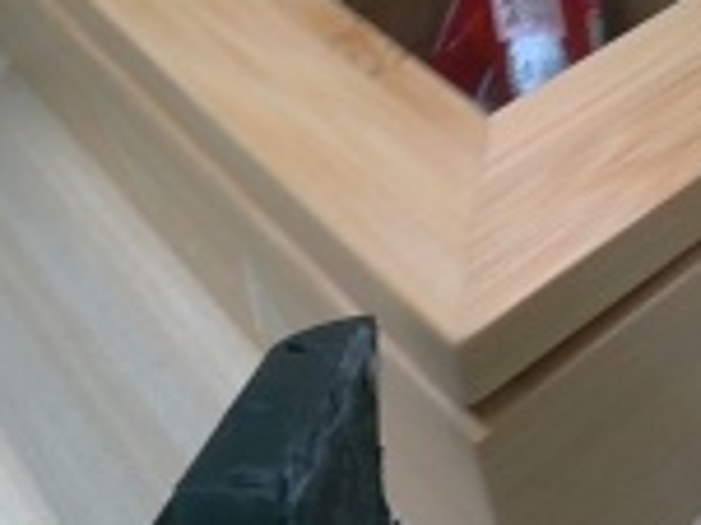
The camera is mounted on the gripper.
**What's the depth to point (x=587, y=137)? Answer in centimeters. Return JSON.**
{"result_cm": 11.8}

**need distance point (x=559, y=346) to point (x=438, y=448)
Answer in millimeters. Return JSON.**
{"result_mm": 24}

